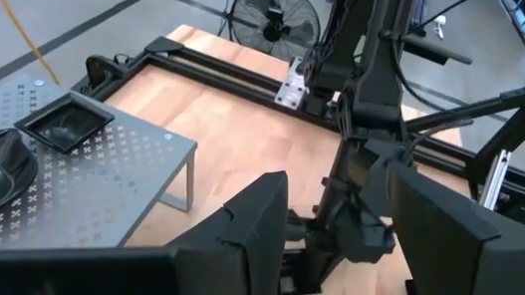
The distance between the camera and the small square black plate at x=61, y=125 comes out to 0.335 m.
To bring the tool in line with the small square black plate, nudge it left.
